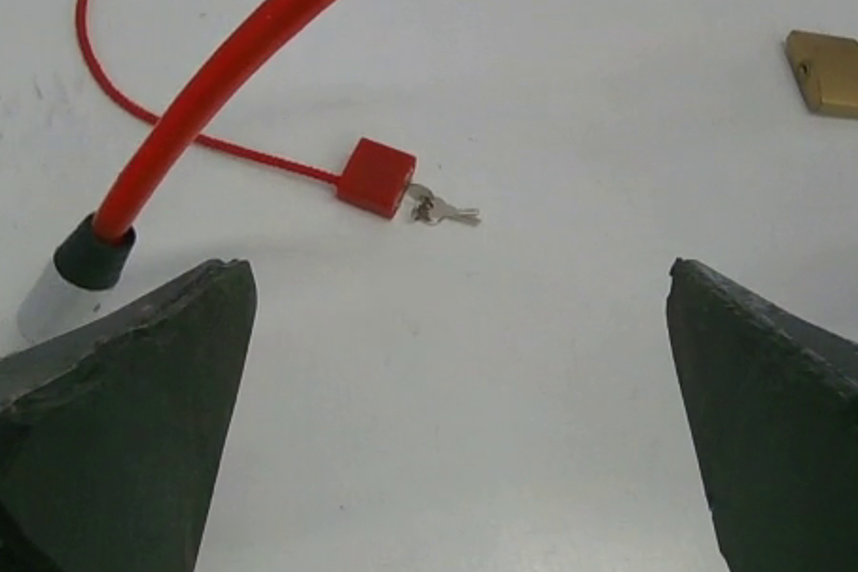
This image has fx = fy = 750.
Prompt: Along the gripper's pointing direction, would the small brass lock lie beyond a 20cm advance?
Response: Yes.

Prompt: how much left or right till im lined up with the small brass lock
Response: 24.6cm right.

